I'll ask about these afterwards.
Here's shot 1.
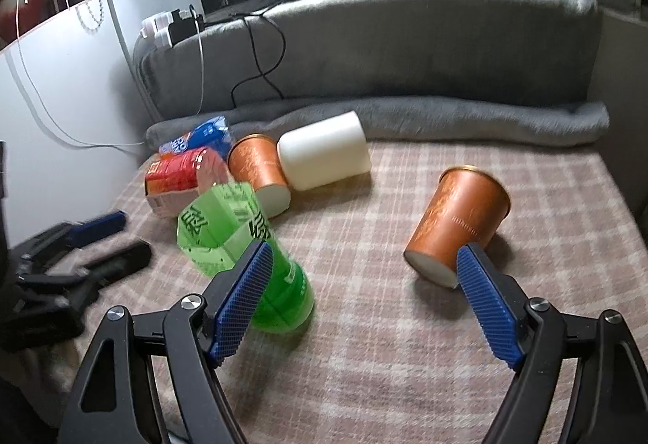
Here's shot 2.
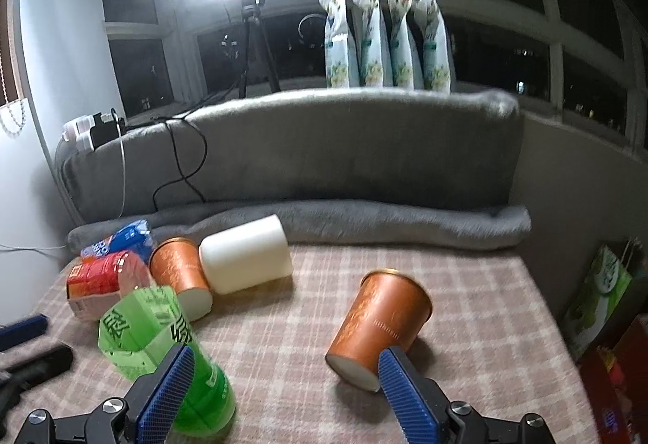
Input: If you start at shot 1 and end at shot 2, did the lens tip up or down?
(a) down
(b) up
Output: b
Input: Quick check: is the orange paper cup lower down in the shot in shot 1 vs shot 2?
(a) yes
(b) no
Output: b
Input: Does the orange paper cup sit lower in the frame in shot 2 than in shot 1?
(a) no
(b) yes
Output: b
